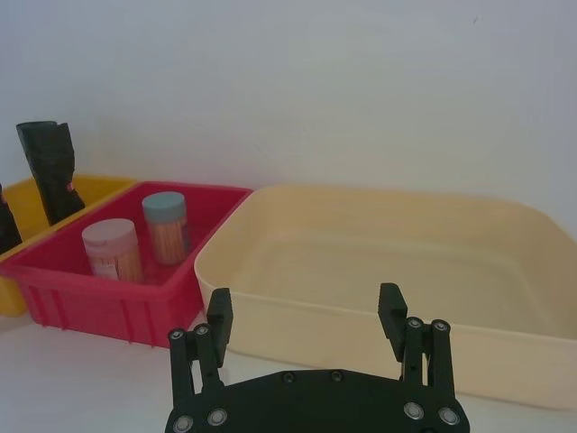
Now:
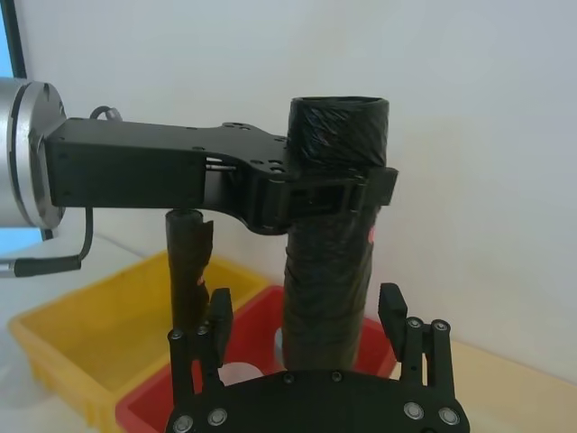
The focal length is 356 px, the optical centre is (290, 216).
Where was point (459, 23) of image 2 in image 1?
out of view
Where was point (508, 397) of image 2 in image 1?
[350, 215]
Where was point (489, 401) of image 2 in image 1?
[338, 221]
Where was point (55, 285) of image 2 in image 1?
out of view
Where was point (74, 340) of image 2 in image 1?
out of view
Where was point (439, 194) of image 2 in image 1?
[268, 65]
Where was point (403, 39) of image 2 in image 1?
out of view
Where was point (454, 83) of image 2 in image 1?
out of view
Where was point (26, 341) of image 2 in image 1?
out of view
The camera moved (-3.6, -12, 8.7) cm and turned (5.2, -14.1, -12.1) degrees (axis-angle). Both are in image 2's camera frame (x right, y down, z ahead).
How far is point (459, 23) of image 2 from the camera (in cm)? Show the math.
Match in image 1: out of view, so can't triangulate
Estimated depth ≈ 32.6 cm
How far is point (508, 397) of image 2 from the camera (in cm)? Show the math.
Match in image 1: (350, 215)
Lens distortion: small
With the camera's turn undone = (350, 215) rotated by (-5.2, 14.1, 12.1) degrees = (441, 272)
Parallax in y = 272 − 397 = -125 px
Pixels from centre = 272 − 216 = 56 px
Depth = (focal length × move down − pixels from centre × move ahead) ÷ parallax = (356 × (-12) − 56 × 8.7) ÷ (-125) = (-4272 − 487.2) ÷ (-125) = -4759.2 ÷ (-125) = 38.1 cm
